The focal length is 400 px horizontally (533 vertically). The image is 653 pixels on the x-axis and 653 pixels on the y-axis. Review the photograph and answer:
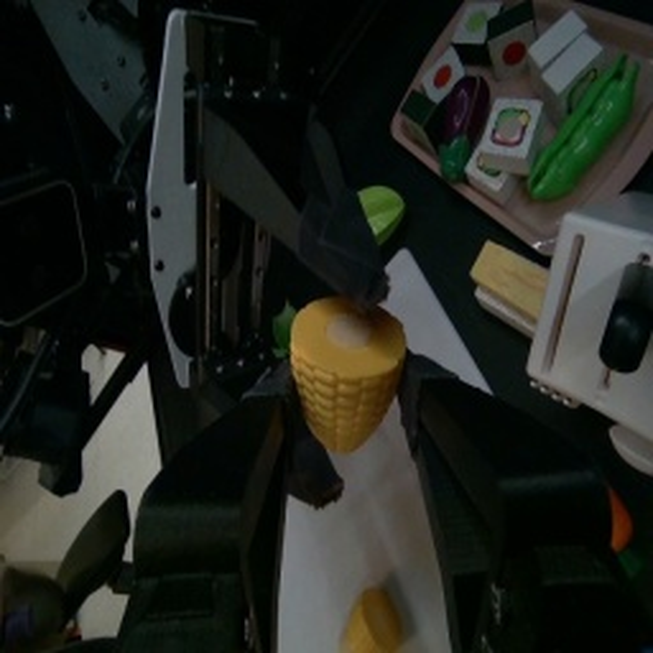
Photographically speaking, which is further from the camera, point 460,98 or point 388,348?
point 460,98

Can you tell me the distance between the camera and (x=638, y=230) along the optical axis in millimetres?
168

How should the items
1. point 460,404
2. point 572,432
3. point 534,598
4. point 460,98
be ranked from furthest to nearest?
1. point 460,98
2. point 572,432
3. point 460,404
4. point 534,598

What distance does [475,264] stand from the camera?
323mm

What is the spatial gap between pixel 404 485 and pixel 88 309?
649 millimetres

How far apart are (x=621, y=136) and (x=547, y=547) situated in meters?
0.329

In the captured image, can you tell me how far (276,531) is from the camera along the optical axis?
11.0 centimetres

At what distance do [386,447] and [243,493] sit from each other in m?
0.304

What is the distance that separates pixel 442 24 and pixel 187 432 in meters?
0.504

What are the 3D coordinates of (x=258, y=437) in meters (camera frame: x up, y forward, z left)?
(-0.019, 0.092, 0.015)

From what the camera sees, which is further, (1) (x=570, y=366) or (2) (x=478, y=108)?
(2) (x=478, y=108)

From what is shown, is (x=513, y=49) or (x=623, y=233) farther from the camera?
(x=513, y=49)

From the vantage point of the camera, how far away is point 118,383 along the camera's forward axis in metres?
0.704

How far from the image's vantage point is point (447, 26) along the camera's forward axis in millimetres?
437

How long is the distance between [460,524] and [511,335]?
24.2cm

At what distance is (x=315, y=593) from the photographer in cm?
36.9

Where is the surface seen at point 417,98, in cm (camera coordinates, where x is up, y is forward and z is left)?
(17.1, 39.6, -9.0)

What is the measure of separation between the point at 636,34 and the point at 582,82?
5.2 cm

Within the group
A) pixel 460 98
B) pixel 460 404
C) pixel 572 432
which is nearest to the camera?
pixel 460 404

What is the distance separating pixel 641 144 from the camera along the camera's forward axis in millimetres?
291

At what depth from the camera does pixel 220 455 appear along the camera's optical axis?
0.278ft

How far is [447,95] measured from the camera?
0.375 meters

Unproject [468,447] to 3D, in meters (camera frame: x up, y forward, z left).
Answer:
(-0.019, 0.085, -0.030)
